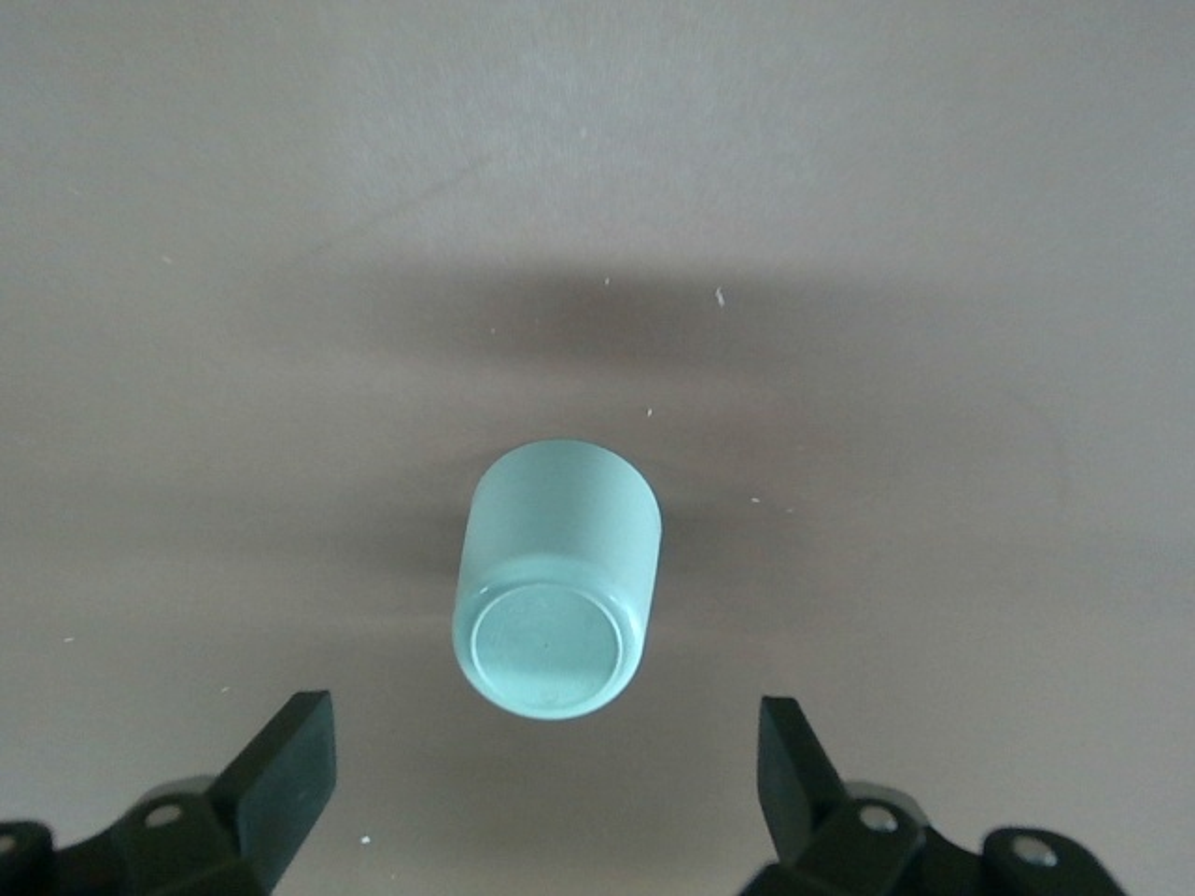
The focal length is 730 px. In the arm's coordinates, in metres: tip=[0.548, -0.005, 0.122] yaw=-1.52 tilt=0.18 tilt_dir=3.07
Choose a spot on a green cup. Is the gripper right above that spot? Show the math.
Green cup: pixel (557, 581)
Spot straight below the gripper: (565, 614)
Offset right in the image ≈ -0.001 m
Offset up in the image ≈ 0.011 m
Image right, in the arm's axes = (cos(yaw), sin(yaw)) = (cos(-1.52), sin(-1.52)) = (0.051, -0.999)
Image up, in the arm's axes = (-sin(yaw), cos(yaw)) = (0.999, 0.051)
Move = offset right · image right + offset up · image up = -0.001 · (0.051, -0.999) + 0.011 · (0.999, 0.051) = (0.011, 0.002) m
Target = tip + move = (0.548, -0.005) + (0.011, 0.002) = (0.559, -0.003) m
Length of the move = √(0.011² + 0.002²) = 0.011 m
Lined up (within 0.02 m)? 0.011 < 0.02, so yes
